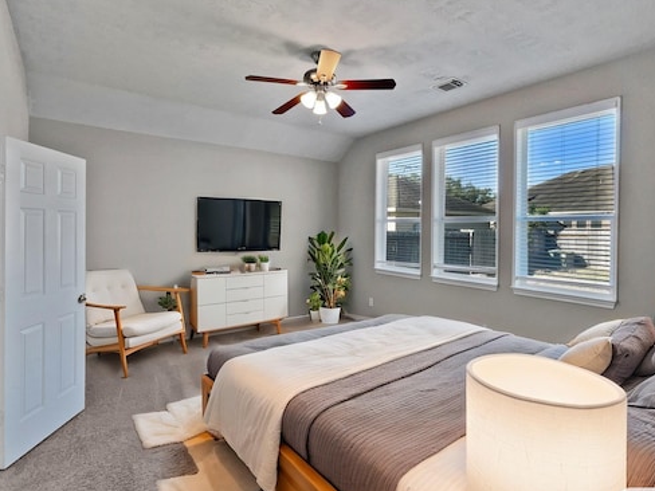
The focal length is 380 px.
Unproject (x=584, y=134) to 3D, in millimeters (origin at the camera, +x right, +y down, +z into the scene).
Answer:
(2409, -1024, 3533)

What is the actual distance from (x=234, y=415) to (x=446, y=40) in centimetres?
301

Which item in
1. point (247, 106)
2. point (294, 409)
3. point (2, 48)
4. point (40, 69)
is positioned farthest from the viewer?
point (247, 106)

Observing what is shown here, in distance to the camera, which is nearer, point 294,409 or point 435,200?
point 294,409

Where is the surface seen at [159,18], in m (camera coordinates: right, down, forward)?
(-1.16, -1.56, 2.79)

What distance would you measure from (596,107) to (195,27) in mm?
3393

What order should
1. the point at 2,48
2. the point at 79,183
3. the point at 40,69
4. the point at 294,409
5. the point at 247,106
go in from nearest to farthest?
the point at 294,409 → the point at 2,48 → the point at 79,183 → the point at 40,69 → the point at 247,106

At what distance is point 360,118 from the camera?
506 cm

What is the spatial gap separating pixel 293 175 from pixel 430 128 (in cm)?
218

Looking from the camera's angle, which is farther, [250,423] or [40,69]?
[40,69]

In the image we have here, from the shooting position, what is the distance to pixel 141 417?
2720mm

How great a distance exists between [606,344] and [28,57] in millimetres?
4617

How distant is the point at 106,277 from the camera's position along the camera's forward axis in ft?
14.0

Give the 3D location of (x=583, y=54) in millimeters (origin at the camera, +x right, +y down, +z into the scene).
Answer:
(2114, -1565, 3160)

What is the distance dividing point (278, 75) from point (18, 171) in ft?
7.38

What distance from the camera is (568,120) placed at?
3.60m

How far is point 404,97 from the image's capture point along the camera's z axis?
424 cm

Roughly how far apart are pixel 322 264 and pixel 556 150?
3.37 meters

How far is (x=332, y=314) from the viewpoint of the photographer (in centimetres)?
567

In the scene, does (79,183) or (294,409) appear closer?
(294,409)

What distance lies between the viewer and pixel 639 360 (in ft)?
5.51

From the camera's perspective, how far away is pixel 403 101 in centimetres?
437

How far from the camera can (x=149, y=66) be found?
11.8ft
